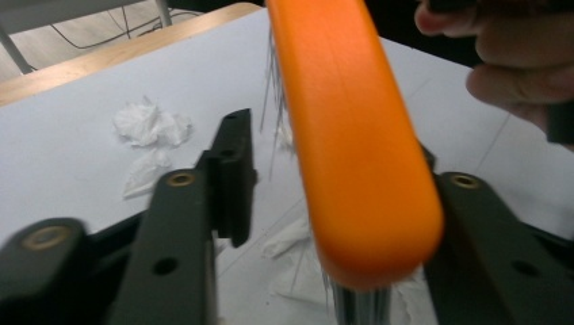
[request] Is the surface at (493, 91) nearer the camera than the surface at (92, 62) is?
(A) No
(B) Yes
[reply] B
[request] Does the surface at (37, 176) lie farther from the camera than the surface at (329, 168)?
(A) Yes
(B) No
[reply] A
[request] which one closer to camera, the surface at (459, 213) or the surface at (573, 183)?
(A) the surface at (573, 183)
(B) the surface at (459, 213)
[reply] B
